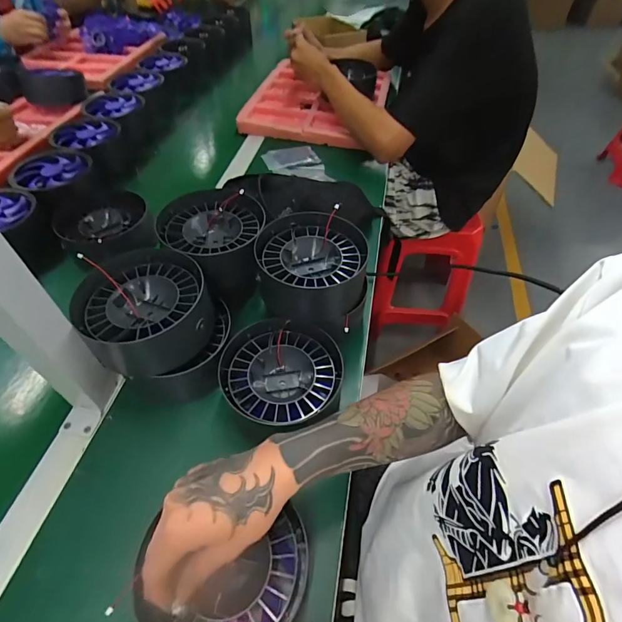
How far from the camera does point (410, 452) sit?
36.7cm

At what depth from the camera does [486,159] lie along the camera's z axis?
106.1 cm

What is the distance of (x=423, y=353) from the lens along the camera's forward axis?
134.6 centimetres

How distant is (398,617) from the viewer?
0.365 meters

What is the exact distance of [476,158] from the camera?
1060 mm

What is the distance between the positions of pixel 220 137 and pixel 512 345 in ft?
4.004

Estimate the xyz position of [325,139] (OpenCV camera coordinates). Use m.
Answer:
(0.035, -0.405, 0.899)

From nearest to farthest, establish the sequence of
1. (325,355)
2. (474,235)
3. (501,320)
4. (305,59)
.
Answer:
1. (325,355)
2. (305,59)
3. (474,235)
4. (501,320)

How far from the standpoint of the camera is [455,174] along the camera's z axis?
1047 millimetres

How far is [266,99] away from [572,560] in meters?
1.121

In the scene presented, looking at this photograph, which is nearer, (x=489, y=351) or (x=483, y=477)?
(x=483, y=477)

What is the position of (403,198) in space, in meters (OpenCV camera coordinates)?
(0.257, -0.310, 1.053)

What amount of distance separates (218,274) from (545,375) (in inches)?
14.53

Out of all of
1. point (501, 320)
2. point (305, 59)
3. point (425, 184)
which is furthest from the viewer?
point (501, 320)

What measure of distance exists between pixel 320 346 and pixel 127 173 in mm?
665

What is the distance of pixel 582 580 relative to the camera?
0.194m

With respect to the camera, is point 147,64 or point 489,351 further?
point 147,64

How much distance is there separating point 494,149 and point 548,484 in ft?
3.508

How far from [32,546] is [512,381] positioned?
1.538ft

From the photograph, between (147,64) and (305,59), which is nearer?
(305,59)

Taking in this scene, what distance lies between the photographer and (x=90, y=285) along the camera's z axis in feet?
1.431

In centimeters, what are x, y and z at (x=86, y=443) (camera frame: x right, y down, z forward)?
(-25.7, 15.2, 43.5)

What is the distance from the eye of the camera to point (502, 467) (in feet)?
0.858
